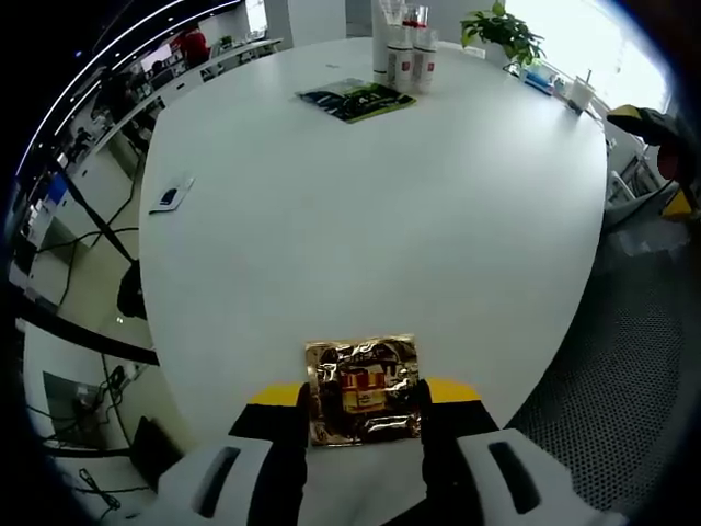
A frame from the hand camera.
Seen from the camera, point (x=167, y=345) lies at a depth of 11.0 centimeters.
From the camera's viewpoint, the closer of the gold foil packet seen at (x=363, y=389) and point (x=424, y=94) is the gold foil packet seen at (x=363, y=389).
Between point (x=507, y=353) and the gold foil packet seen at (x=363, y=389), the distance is 8.8 centimeters.
